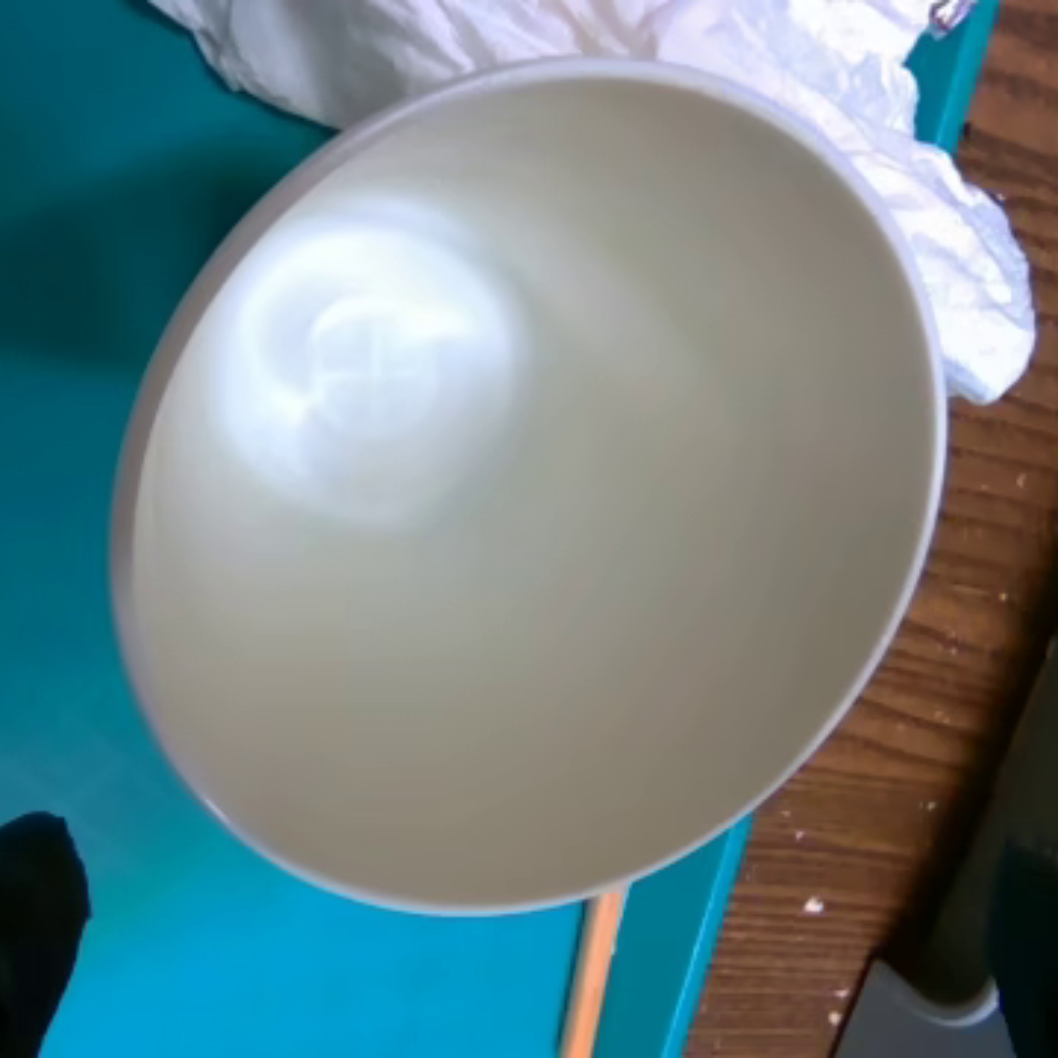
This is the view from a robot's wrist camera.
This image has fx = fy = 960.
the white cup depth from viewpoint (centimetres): 13.1
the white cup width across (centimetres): 7.3
